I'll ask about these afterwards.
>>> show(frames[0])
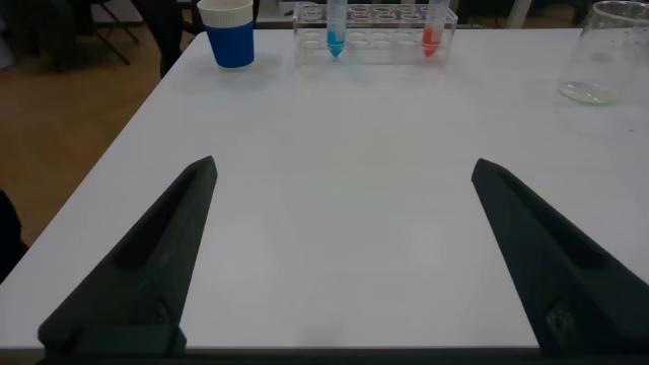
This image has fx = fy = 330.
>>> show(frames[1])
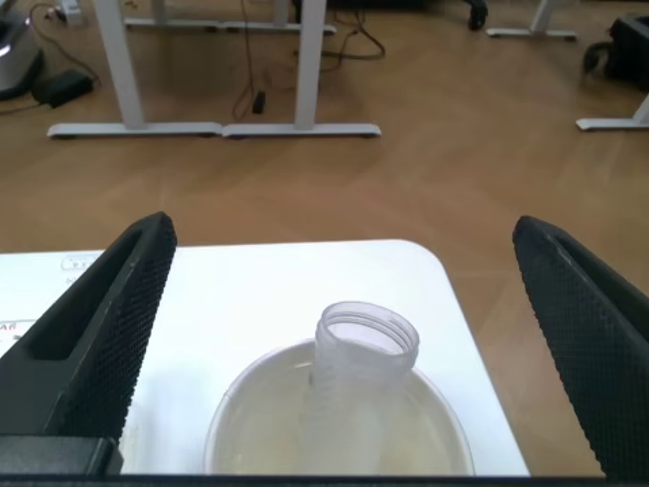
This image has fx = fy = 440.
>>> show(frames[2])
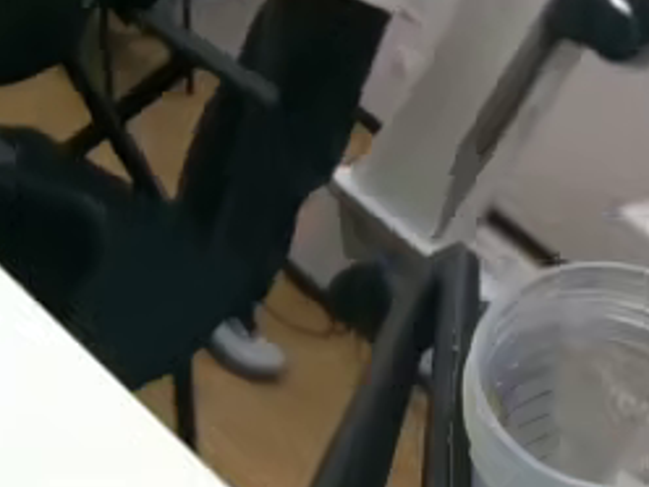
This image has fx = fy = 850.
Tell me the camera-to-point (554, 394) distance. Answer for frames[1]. about 103.3 centimetres
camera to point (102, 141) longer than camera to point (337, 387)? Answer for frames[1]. yes
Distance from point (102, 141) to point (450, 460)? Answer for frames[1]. about 164.9 centimetres
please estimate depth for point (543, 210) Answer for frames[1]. about 149.1 centimetres
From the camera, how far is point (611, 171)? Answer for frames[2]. about 310.3 centimetres
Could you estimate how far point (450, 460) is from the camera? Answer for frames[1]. about 13.1 centimetres
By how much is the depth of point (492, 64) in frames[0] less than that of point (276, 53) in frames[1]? 156.9 centimetres
